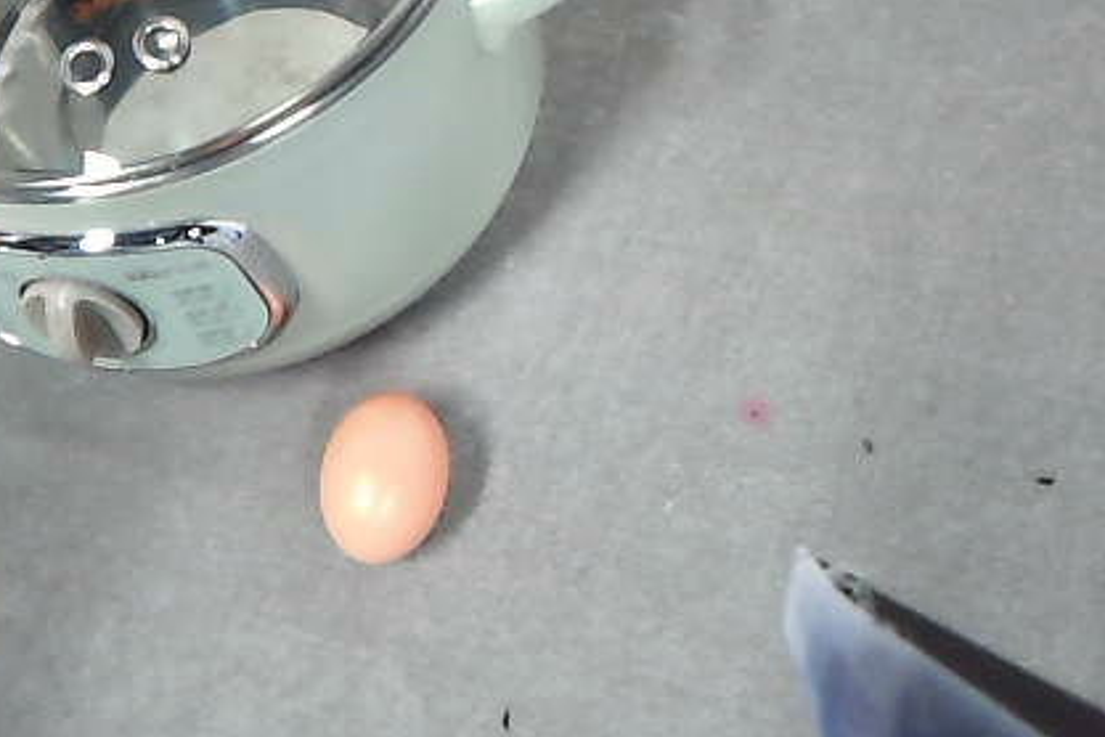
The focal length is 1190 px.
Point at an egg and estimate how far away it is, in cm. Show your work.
Pixel: (388, 475)
Edges: (385, 393), (385, 563)
Size in the image = 563 - 393 = 170 px
Real size ≈ 5.6 cm
Distance from the camera = focal length · real size / size in the image = 1190 · 5.6 / 170 = 39.2 cm
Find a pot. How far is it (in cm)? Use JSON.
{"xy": [388, 202], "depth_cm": 37.6}
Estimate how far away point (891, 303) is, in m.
0.413
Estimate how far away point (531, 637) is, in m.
0.388
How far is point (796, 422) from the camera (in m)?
0.401
